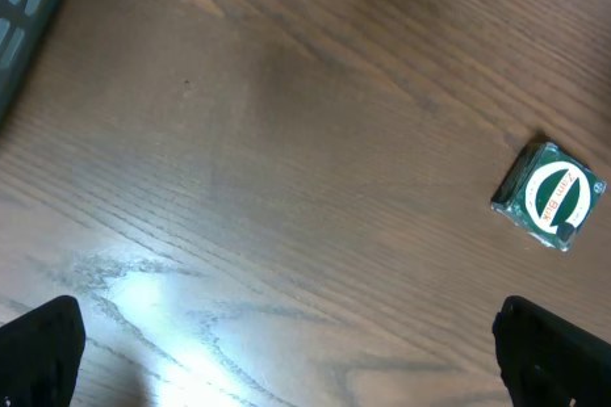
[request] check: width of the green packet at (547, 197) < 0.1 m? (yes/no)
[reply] yes
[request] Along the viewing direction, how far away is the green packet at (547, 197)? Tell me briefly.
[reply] Seen from the camera, the green packet at (547, 197) lies at a depth of 32.6 cm.
